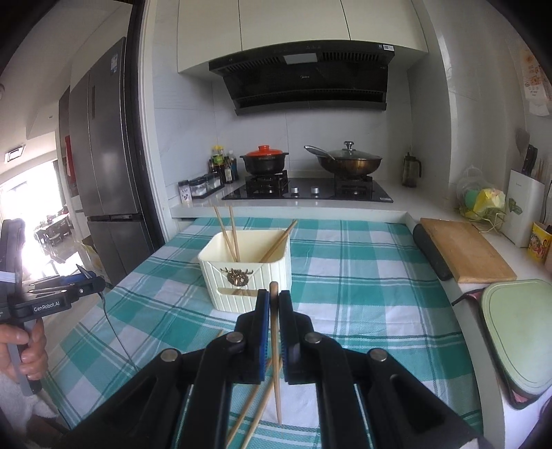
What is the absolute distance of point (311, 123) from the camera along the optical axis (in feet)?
3.715

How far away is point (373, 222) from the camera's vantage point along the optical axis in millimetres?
722

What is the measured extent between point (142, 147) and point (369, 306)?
102.4 cm

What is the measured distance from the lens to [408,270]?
1.522ft

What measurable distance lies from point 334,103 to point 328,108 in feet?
0.340

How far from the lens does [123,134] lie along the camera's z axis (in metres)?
0.763

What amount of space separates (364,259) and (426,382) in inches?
14.55

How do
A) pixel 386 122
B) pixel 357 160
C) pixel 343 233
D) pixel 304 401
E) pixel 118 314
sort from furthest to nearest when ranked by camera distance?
pixel 386 122 → pixel 357 160 → pixel 343 233 → pixel 118 314 → pixel 304 401

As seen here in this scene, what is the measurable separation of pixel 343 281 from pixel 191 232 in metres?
0.603

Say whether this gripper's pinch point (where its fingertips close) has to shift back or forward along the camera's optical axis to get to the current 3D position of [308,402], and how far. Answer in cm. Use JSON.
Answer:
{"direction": "forward", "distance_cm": 10.2}

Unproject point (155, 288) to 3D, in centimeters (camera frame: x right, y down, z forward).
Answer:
(-31.1, 13.2, 49.4)

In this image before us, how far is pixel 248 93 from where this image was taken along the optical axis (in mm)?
998

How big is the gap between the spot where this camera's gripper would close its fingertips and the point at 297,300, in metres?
0.324

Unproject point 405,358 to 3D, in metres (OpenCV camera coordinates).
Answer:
(0.222, 0.199, 0.261)

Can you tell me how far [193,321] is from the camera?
0.394 metres

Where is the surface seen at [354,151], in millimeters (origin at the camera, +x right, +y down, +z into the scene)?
(390, -418, 895)

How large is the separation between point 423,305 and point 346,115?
3.703ft

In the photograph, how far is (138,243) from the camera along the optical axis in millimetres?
1056

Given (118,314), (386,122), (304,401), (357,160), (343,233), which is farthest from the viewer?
(386,122)

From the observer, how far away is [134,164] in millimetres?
809

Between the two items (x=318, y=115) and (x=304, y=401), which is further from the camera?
(x=318, y=115)

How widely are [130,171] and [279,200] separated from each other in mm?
762

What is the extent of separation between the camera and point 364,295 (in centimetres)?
41.4

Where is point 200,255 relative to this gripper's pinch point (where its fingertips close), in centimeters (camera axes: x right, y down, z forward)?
(-13.9, -0.5, 26.1)

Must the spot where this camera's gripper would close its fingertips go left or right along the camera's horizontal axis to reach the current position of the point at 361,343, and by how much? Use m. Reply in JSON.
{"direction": "right", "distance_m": 0.153}

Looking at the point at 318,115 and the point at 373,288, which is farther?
the point at 318,115

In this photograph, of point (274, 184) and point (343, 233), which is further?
point (274, 184)
